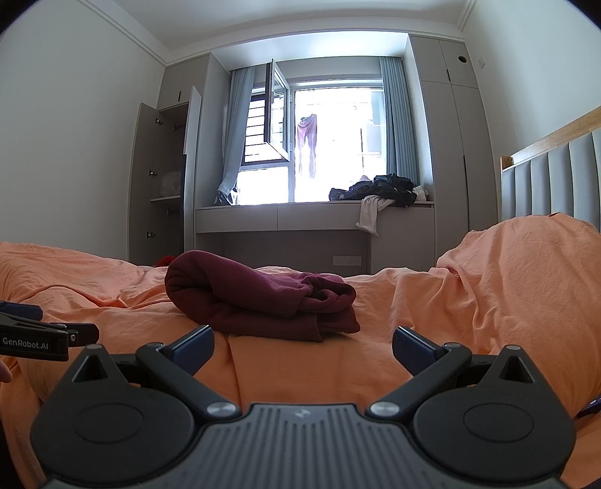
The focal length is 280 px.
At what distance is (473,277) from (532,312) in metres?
0.21

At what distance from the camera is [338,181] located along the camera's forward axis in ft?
8.73

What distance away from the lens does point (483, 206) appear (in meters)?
1.74

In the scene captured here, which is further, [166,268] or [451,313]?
[166,268]

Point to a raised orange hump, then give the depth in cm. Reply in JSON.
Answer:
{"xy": [526, 263], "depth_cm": 39.0}

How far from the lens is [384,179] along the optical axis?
1931 mm

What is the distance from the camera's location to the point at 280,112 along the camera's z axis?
251.3 centimetres

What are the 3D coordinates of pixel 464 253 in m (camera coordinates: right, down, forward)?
(0.465, -0.023, 0.718)

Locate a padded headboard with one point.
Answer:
[552, 181]

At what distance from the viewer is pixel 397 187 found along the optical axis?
74.24 inches

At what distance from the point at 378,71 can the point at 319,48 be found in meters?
0.65

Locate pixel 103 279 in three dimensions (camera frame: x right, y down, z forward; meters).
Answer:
(-0.600, 0.055, 0.675)

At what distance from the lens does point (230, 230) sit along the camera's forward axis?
2.10m

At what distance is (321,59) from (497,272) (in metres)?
2.89

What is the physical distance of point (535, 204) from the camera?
0.93 metres

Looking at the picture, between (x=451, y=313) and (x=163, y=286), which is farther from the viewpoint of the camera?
(x=163, y=286)

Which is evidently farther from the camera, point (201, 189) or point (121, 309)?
point (201, 189)

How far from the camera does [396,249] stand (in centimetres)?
187.4

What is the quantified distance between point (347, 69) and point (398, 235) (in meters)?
1.88
